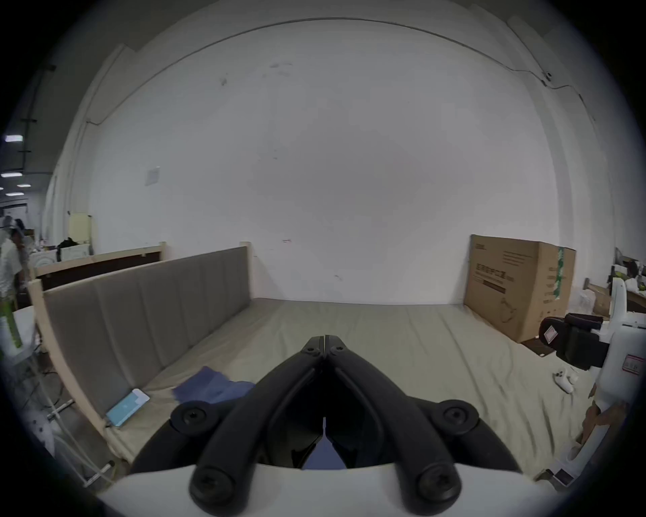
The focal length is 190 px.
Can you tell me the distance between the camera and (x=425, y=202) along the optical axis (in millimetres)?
1065

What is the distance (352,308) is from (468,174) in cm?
121.5

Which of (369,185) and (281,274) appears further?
(281,274)

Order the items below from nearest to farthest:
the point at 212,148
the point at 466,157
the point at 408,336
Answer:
the point at 408,336 → the point at 466,157 → the point at 212,148

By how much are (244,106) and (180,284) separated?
1.331 m

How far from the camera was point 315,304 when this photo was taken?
115.6 centimetres

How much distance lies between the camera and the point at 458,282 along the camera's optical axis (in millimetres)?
1111

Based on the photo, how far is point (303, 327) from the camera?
0.861 metres

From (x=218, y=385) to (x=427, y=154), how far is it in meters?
1.565

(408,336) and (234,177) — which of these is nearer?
(408,336)

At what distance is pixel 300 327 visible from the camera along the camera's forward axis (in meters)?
0.861

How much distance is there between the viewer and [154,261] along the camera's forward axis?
3.780 feet

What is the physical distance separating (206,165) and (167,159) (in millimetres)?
528

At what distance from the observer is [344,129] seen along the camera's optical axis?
3.409 ft

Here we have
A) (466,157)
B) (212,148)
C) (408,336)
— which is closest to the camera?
(408,336)

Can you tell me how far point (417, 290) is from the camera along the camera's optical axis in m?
1.145

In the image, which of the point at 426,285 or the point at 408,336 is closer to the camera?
the point at 408,336

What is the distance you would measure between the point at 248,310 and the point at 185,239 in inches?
32.22

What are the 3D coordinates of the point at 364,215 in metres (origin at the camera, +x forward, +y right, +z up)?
(1.114, 0.248, 0.264)

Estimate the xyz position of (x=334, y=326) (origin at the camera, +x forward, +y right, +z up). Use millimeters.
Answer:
(875, 55, -321)

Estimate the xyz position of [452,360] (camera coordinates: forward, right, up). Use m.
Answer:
(0.549, 0.485, -0.383)

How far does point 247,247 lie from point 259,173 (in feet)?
1.625

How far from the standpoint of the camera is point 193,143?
1119mm
